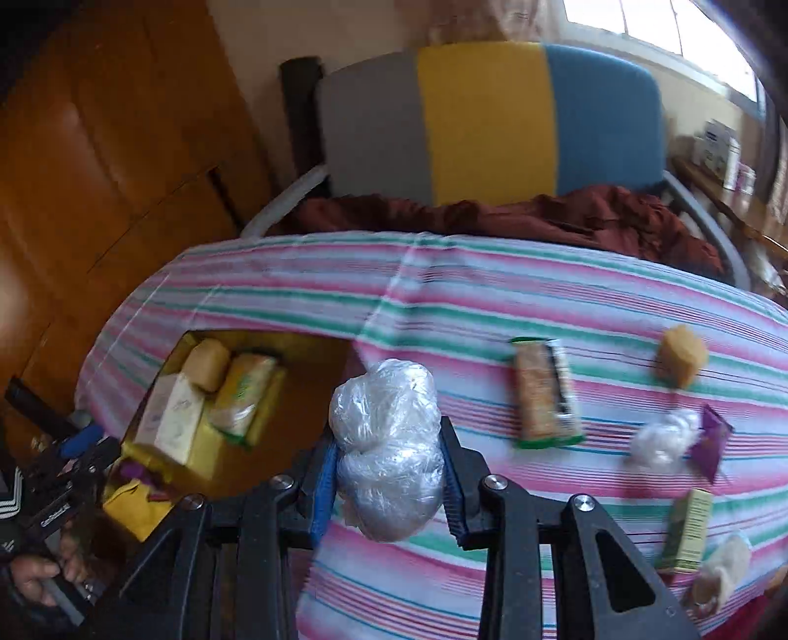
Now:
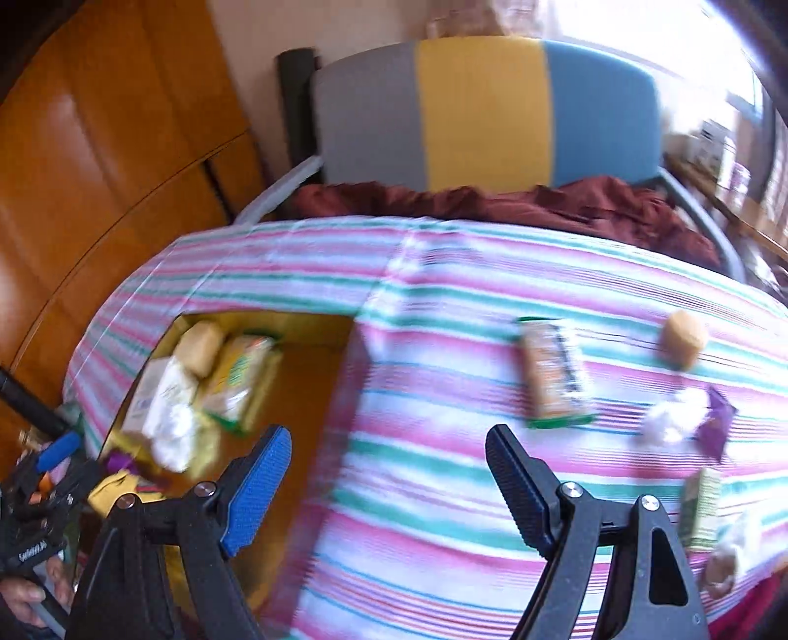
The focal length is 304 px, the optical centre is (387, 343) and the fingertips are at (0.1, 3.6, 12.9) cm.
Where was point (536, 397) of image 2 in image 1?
[527, 418]
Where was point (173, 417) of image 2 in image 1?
[183, 431]
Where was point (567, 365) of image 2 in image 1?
[559, 386]
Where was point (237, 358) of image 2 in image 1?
[242, 376]
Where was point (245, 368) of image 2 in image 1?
[249, 386]
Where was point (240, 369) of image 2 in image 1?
[245, 387]
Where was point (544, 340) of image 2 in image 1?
[537, 361]
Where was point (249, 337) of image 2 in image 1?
[253, 355]
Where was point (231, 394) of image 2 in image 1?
[237, 409]
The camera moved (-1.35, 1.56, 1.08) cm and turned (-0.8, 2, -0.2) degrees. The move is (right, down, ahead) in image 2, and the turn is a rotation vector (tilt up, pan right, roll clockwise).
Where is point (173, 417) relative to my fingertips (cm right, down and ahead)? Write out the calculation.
Same point in image 1: (183, 431)
Lens distortion: too large to triangulate
Depth ≈ 25.7 cm
Right of the camera ≈ -22.7 cm
Down from the camera ≈ 7.8 cm
From the fingertips = (right, down, depth) − fingertips = (-22.7, 7.8, 25.7) − (0.1, 3.6, 12.9) = (-22.8, 4.2, 12.8) cm
If I closed now, would that point be between the fingertips? no
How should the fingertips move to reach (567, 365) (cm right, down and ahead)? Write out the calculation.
Same point in image 1: (559, 386)
Lens distortion: too large to triangulate
Depth ≈ 22.1 cm
Right of the camera ≈ 15.0 cm
Down from the camera ≈ 1.8 cm
From the fingertips = (right, down, depth) − fingertips = (15.0, 1.8, 22.1) − (0.1, 3.6, 12.9) = (14.9, -1.8, 9.2) cm
If I closed now, would that point be between the fingertips? no
